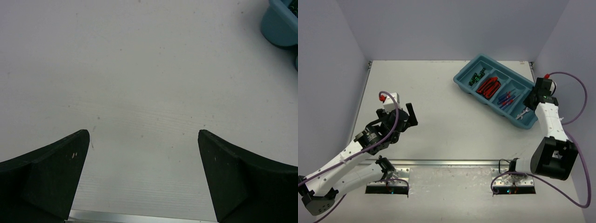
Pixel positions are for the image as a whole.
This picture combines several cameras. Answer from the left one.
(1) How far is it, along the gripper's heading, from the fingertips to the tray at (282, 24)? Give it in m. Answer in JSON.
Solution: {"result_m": 0.304}
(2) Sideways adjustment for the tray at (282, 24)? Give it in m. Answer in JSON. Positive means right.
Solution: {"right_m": 0.283}
